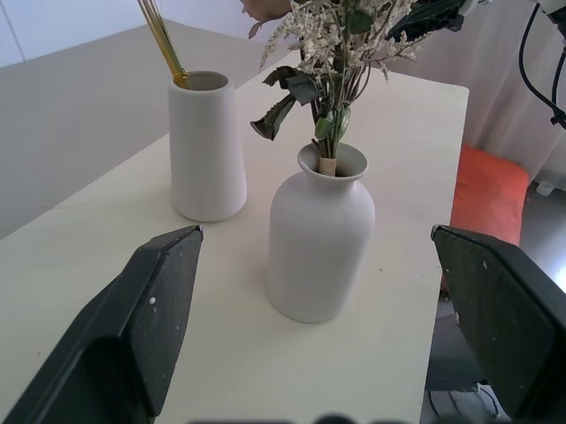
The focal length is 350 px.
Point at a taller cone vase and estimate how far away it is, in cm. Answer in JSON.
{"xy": [208, 146], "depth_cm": 31.7}
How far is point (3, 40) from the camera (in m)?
0.604
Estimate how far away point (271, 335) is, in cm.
27.9
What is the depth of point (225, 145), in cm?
32.6
